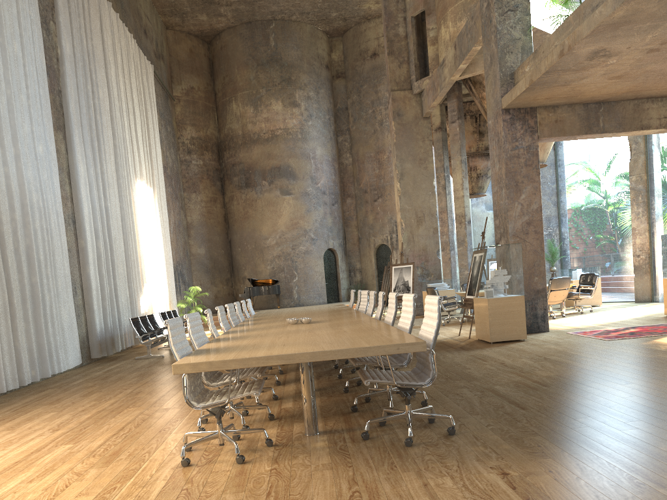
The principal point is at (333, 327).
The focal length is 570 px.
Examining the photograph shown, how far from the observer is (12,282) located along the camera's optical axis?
825cm

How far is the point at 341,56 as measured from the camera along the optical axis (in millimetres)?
24426

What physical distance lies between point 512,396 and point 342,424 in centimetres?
166

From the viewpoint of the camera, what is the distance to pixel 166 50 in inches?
864

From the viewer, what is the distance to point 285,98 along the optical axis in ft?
74.0

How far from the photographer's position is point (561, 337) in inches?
359

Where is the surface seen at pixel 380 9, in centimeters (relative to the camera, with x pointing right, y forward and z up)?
(183, 2221, 1234)

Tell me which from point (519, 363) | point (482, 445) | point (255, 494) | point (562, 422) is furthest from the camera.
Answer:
point (519, 363)

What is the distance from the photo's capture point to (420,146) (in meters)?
16.5

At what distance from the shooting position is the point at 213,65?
23714mm

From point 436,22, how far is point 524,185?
722 centimetres

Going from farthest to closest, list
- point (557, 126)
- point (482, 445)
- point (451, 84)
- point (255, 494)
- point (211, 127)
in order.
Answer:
point (211, 127) > point (451, 84) > point (557, 126) > point (482, 445) > point (255, 494)

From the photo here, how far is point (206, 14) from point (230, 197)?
6.76m

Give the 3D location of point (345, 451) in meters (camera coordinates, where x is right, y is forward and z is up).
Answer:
(0.08, 4.00, -0.87)

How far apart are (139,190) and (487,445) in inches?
559

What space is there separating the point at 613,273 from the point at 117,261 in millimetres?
27958

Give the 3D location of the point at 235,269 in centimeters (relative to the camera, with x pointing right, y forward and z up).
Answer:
(-415, 2425, 244)

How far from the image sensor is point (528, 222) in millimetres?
9852

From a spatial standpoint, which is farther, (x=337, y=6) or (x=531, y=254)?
(x=337, y=6)

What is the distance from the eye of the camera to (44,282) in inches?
367

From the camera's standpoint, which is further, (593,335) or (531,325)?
(531,325)

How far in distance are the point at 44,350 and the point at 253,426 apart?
5.64m

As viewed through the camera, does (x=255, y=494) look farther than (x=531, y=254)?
No
